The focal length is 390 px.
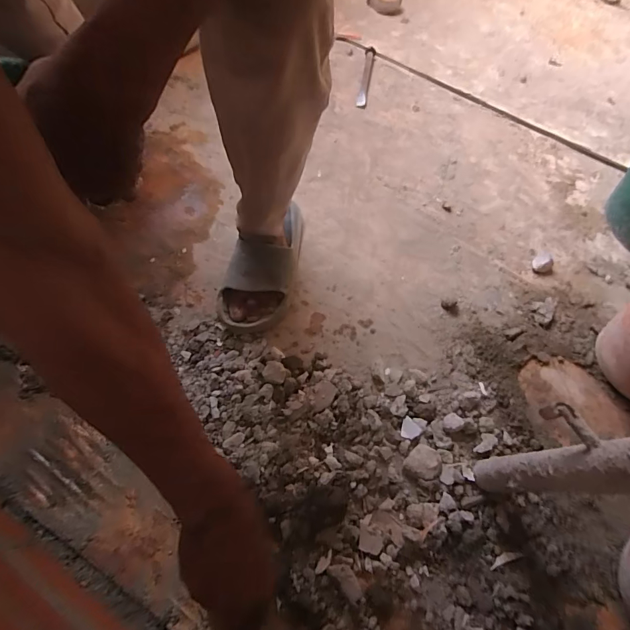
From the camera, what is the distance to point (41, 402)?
1.824 feet

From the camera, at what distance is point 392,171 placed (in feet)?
2.691

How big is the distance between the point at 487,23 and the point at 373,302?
3.177ft

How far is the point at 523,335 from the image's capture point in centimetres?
66.8

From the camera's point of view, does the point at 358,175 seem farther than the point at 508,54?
No

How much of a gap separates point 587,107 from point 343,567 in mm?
1151

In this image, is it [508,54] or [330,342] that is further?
[508,54]

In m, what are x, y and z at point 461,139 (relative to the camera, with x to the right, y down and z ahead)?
(0.330, -0.396, 0.885)

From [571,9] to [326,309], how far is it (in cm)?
126.2

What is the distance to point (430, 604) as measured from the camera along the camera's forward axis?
0.490 m

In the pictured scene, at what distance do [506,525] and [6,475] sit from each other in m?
0.663

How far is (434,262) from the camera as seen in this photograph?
2.396ft

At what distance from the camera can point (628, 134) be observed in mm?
901

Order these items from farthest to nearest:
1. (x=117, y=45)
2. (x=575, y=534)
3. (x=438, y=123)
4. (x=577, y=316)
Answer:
(x=438, y=123), (x=577, y=316), (x=575, y=534), (x=117, y=45)

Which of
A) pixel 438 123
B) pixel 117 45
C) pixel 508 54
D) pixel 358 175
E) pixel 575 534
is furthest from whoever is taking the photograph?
pixel 508 54

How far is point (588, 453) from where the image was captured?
0.347 meters

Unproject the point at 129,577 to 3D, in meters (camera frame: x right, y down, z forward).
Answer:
(-0.226, 0.321, 0.479)

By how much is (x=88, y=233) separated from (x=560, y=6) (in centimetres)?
155.7

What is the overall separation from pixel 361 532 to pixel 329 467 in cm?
9.0

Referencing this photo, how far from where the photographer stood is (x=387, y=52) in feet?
3.297

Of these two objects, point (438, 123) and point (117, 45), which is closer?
point (117, 45)

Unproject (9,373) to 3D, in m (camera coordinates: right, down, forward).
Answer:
(-0.444, 0.084, 0.570)

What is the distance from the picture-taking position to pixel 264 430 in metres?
0.560
